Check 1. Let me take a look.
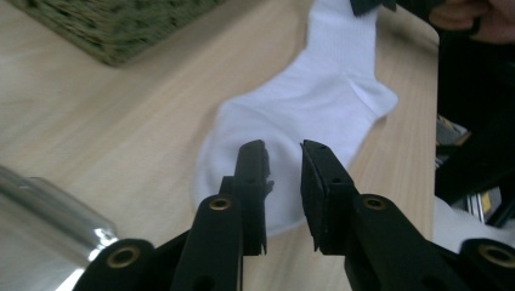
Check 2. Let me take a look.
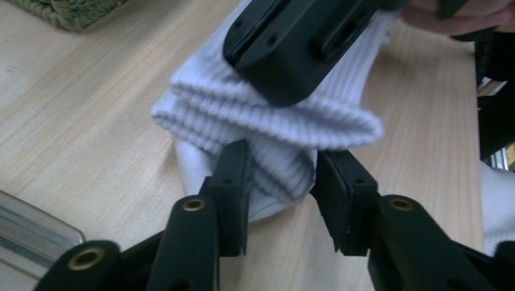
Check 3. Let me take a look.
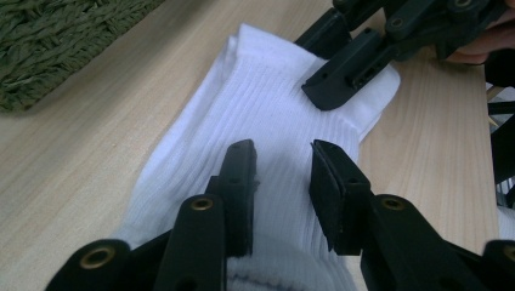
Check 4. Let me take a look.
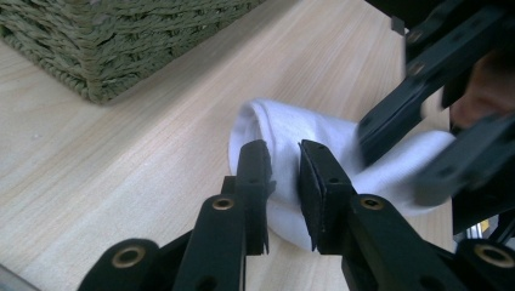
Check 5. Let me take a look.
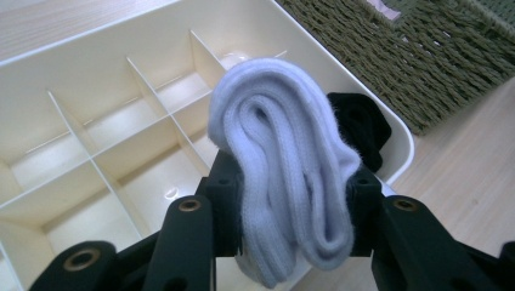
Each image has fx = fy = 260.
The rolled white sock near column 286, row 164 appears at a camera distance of 8 centimeters.
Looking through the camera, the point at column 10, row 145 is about 19 centimeters away.
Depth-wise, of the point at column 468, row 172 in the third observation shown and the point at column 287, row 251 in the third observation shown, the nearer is the point at column 287, row 251 in the third observation shown.
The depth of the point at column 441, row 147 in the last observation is 27 centimeters.
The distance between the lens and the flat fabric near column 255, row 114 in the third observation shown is 11 centimeters.
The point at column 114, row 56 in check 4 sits 13 centimeters from the camera.
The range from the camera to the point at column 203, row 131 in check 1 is 16 centimeters.
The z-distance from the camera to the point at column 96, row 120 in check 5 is 22 centimeters.
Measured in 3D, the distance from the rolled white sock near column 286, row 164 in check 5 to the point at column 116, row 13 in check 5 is 30 centimeters.
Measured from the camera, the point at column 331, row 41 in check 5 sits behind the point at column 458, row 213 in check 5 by 5 centimeters.
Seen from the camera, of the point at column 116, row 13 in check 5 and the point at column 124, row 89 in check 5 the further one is the point at column 116, row 13 in check 5.
